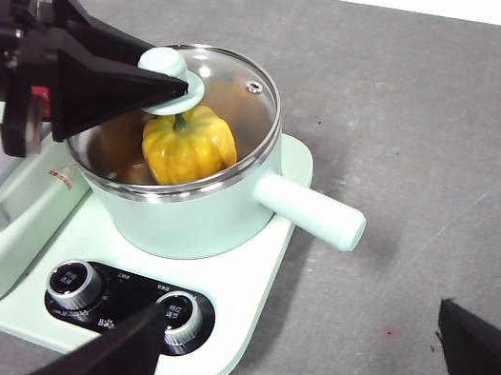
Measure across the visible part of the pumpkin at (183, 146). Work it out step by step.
True span ≈ 7.8 cm
Edges: (143, 158), (231, 132)
Apparent span = sqrt((231 - 143)^2 + (158 - 132)^2) = 92 px
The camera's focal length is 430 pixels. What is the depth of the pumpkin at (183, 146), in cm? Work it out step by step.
Distance from the camera = focal length * true span / apparent span = 430 * 7.8 / 92 = 36.5 cm
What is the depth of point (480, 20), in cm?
67.9
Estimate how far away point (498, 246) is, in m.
0.428
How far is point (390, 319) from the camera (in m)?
0.381
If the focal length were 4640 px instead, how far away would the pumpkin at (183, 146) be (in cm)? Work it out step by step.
Distance from the camera = focal length * true span / apparent span = 4640 * 7.8 / 92 = 393.4 cm
